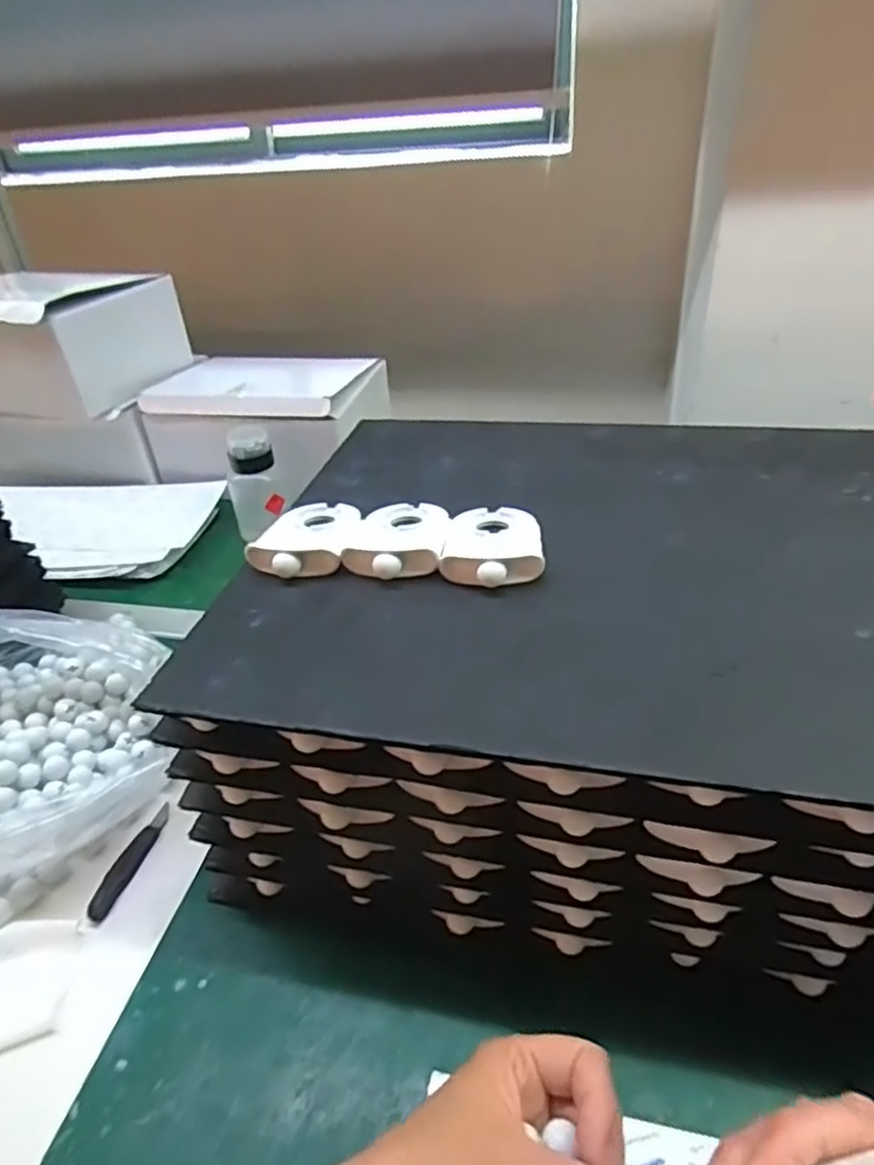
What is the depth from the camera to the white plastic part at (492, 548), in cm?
42.0
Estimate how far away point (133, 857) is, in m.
0.45
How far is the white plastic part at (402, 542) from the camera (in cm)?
43.4
